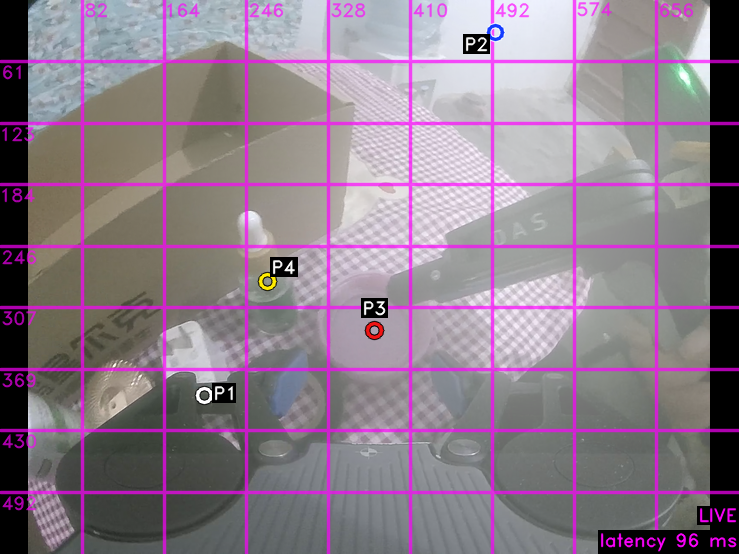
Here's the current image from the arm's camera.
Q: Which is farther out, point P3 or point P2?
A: Point P2
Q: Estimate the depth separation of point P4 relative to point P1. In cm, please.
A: ~7.6 centimeters
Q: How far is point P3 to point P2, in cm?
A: ~165.7 centimeters
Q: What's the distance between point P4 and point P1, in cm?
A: ~8.3 centimeters
